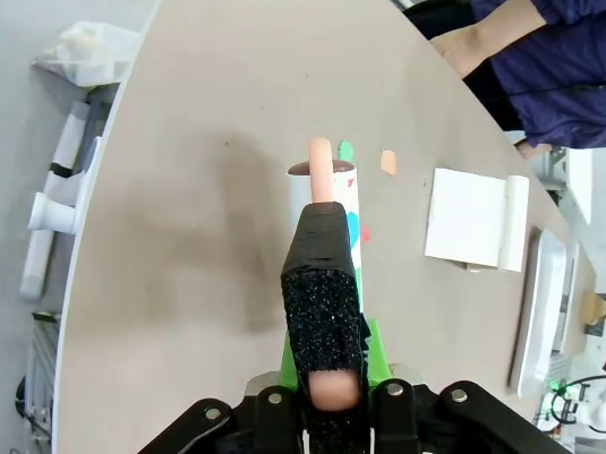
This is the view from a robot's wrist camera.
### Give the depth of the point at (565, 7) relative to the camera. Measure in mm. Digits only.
449

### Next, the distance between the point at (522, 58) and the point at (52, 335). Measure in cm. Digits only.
115.4

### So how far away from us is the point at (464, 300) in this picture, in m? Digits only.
0.525

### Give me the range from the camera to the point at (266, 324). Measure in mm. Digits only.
292

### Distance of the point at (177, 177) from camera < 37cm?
Yes

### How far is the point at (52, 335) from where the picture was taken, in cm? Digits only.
85.1

